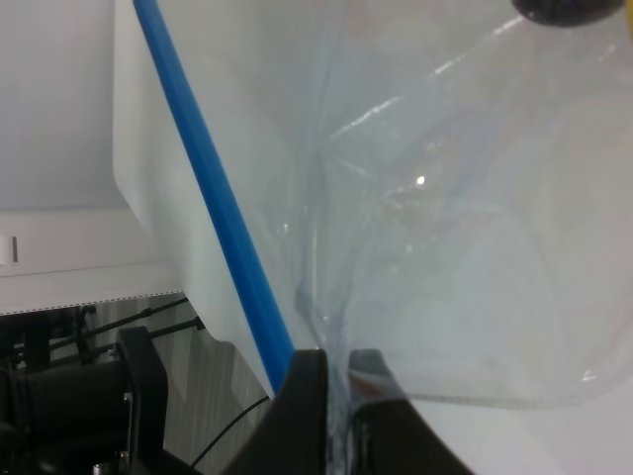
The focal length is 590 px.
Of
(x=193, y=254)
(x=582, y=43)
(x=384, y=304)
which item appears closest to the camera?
(x=582, y=43)

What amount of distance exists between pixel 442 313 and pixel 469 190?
0.203ft

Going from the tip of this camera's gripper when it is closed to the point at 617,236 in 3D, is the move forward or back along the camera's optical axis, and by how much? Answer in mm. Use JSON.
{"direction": "forward", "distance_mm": 99}

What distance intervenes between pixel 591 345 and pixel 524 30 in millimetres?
130

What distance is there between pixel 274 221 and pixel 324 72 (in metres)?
0.111

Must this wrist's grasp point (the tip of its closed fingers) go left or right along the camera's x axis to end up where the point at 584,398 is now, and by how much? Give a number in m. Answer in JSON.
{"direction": "right", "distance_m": 0.041}

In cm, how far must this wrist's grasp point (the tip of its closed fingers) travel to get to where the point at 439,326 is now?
18.6

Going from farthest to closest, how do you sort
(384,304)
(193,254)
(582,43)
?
(193,254) > (384,304) > (582,43)

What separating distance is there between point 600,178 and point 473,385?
0.362 feet

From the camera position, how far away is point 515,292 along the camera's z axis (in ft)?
0.853

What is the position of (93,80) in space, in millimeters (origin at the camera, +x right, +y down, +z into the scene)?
(-299, -217, 815)

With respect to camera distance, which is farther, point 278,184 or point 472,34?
point 278,184

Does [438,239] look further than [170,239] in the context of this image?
No

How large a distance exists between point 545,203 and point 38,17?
692mm

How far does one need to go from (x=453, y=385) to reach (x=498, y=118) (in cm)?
12.7

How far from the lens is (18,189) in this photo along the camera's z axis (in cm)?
89.3

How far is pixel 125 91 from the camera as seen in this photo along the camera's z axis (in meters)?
0.777

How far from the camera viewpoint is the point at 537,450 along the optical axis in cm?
24.1

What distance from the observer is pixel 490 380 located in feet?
0.884

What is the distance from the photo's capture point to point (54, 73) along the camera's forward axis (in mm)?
784

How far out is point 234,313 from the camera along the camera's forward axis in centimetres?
50.5

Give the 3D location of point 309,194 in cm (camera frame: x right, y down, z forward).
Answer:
(-0.4, -3.1, 39.2)

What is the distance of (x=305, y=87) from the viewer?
39.7cm

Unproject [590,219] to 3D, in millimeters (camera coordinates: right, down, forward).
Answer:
(105, -8, 229)

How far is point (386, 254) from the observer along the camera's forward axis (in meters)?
0.329

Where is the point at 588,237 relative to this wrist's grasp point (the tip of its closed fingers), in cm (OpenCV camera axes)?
(10.0, -3.2, 11.0)

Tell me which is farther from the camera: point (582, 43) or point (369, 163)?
point (369, 163)
